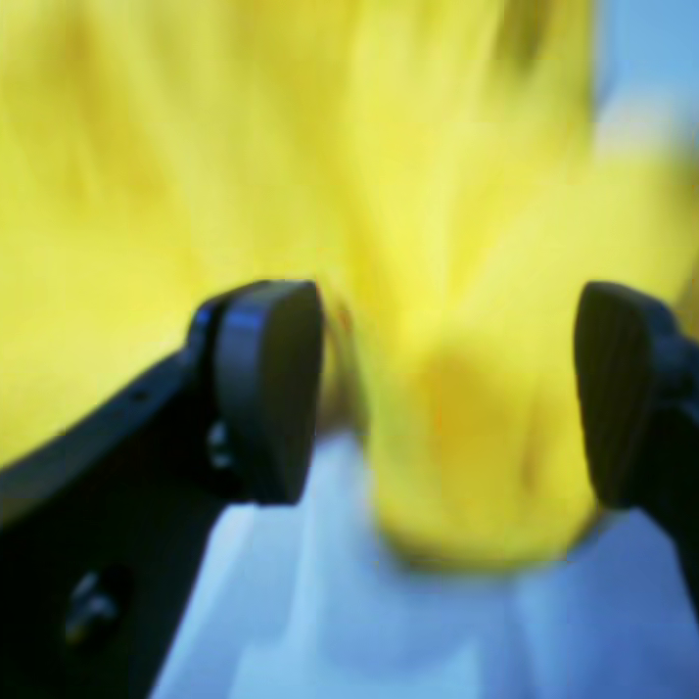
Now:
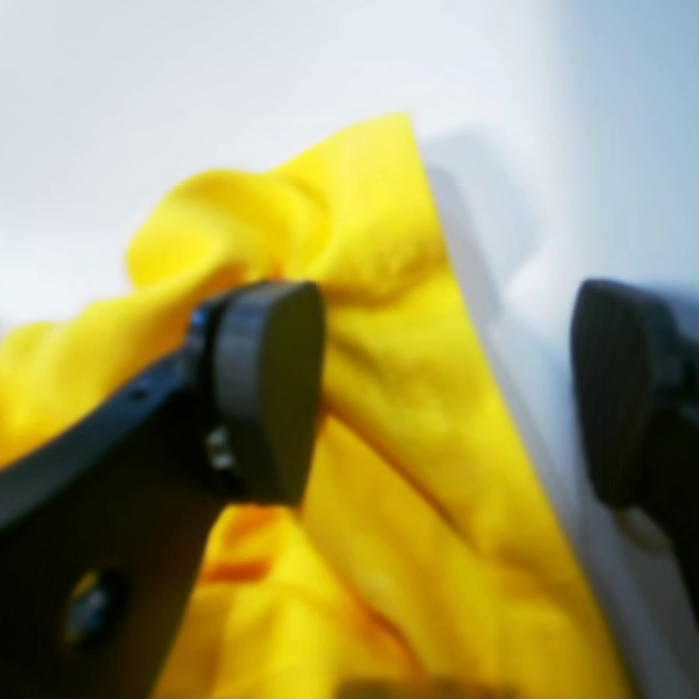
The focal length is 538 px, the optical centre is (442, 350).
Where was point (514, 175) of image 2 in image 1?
out of view
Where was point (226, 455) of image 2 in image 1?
on the gripper
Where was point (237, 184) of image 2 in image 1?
out of view
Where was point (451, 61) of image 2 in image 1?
out of view
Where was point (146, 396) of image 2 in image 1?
on the gripper
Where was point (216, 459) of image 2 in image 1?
on the gripper
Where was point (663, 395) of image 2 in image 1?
on the gripper
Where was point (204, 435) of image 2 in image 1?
on the gripper
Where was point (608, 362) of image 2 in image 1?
on the gripper
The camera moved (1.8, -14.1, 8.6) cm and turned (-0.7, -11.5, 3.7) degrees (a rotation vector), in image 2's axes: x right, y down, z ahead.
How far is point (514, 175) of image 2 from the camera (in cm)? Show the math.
In image 1: out of view, so can't triangulate
Estimated depth ≈ 12.7 cm
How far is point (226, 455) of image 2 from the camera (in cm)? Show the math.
In image 1: it moves with the camera, so can't triangulate
Estimated depth ≈ 8.4 cm
